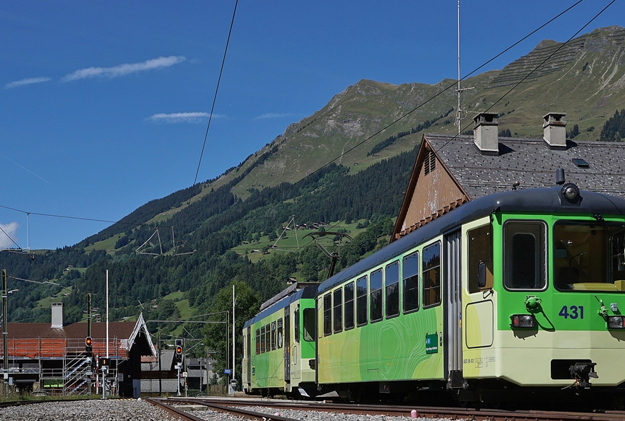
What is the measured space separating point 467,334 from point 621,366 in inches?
81.8

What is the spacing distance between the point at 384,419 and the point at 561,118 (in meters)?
26.0

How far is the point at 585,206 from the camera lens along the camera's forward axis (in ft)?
39.5

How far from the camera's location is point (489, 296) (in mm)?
11482

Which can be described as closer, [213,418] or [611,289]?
[611,289]

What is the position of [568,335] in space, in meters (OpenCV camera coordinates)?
(3.42, 1.67, 11.50)

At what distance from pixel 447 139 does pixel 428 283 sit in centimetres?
2088

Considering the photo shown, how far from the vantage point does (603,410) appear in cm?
1248

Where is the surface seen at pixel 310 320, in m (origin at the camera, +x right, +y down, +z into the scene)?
(-0.06, 2.81, 21.89)

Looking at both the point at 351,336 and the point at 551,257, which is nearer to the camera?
the point at 551,257

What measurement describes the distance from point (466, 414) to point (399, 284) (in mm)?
3213

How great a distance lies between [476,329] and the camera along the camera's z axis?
38.4 ft

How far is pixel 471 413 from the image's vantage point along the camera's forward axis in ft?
38.9

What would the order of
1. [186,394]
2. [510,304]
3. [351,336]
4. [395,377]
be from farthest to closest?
[186,394] → [351,336] → [395,377] → [510,304]

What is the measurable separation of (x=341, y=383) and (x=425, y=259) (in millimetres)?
7541

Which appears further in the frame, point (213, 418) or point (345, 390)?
point (345, 390)

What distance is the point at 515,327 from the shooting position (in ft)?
37.1

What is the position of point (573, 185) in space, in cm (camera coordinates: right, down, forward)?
(359, -34, 1195)

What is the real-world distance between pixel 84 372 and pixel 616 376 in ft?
215

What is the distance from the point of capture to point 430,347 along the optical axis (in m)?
13.1

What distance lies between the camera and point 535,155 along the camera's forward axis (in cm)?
3344

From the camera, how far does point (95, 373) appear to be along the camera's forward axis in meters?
65.2

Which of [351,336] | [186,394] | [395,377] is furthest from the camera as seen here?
[186,394]
